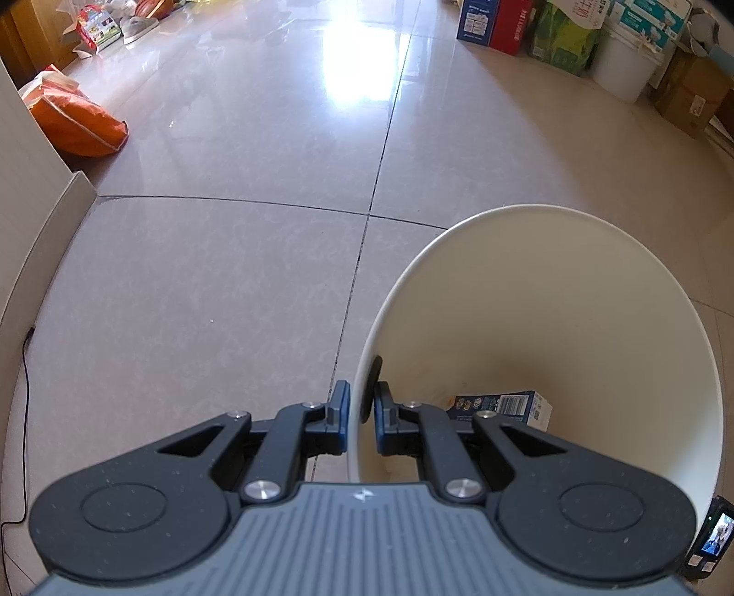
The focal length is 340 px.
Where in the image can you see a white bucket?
[626,64]

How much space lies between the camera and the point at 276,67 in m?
0.652

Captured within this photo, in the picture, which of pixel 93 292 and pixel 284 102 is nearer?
pixel 93 292

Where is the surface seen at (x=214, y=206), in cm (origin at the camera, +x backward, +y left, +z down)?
(-46.2, 22.2, -15.5)

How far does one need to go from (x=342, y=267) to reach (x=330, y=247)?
33mm

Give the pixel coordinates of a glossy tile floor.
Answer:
[230, 275]

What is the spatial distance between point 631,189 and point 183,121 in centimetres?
99.9

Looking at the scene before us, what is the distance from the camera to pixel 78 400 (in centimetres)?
33.5

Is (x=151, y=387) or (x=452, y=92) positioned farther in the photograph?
(x=452, y=92)

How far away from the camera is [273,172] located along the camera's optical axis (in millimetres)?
494

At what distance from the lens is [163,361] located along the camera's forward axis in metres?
0.366

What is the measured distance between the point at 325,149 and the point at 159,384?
0.431m

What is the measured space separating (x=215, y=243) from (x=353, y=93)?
1.416 ft

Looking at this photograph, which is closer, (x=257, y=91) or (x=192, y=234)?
(x=192, y=234)

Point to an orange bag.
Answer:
(76,119)

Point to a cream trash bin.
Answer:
[574, 321]

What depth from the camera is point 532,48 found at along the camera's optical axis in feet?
2.587

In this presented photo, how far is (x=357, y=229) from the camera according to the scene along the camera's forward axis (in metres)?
0.455

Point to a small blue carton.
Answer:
(503, 406)

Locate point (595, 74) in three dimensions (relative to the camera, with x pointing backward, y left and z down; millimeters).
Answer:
(-788, -833, -848)

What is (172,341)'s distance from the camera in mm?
377

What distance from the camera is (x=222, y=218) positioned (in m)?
0.453
